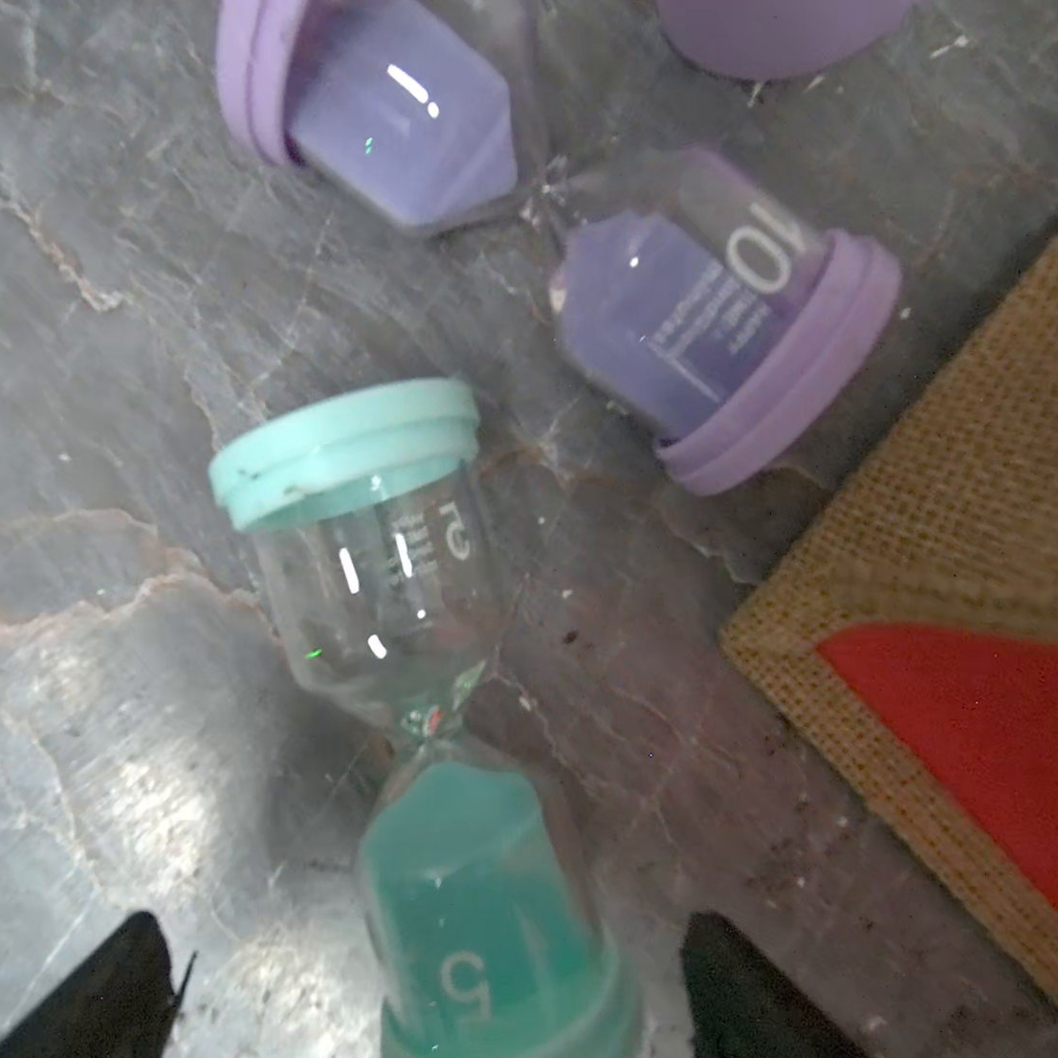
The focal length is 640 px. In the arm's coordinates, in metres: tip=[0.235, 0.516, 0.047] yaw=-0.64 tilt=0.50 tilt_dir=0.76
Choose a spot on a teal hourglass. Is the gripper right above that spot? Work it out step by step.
Teal hourglass: pixel (478, 936)
Spot straight below the gripper: (445, 941)
Offset right in the picture ≈ 0.004 m
Offset up in the picture ≈ 0.001 m
Picture right, in the arm's axes = (cos(yaw), sin(yaw)) = (cos(-0.64), sin(-0.64)) = (0.802, -0.597)
Picture up, in the arm's axes = (-sin(yaw), cos(yaw)) = (0.597, 0.802)
Move = offset right * picture right + offset up * picture up = 0.004 * (0.802, -0.597) + 0.001 * (0.597, 0.802) = (0.004, -0.002) m
Goal = tip + move = (0.235, 0.516) + (0.004, -0.002) = (0.239, 0.514) m
Length of the move = sqrt(0.004^2 + (-0.002)^2) = 0.004 m
Lined up (within 0.02 m)? 0.004 < 0.02, so yes
